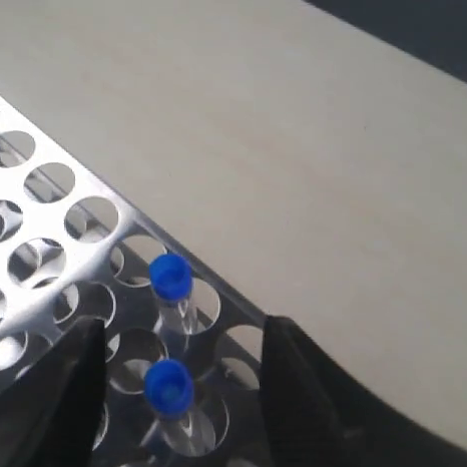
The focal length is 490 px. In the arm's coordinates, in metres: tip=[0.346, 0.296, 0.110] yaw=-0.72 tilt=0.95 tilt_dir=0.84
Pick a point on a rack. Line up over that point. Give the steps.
Rack: pixel (60, 200)
Going straight down, the gripper lands at: (184, 359)
Error right in the picture ≈ -0.050 m
Error up in the picture ≈ 0.078 m
Picture right, in the arm's axes = (cos(yaw), sin(yaw)) = (cos(-0.72), sin(-0.72)) = (0.752, -0.659)
Picture up, in the arm's axes = (-sin(yaw), cos(yaw)) = (0.659, 0.752)
Move = error right · picture right + error up · picture up = -0.050 · (0.752, -0.659) + 0.078 · (0.659, 0.752) = (0.014, 0.092) m
Goal = tip + move = (0.346, 0.296) + (0.014, 0.092) = (0.360, 0.388) m
Length of the move = √(0.014² + 0.092²) = 0.093 m
Lined up before the move (within 0.02 m)? 0.093 ≥ 0.02, so no
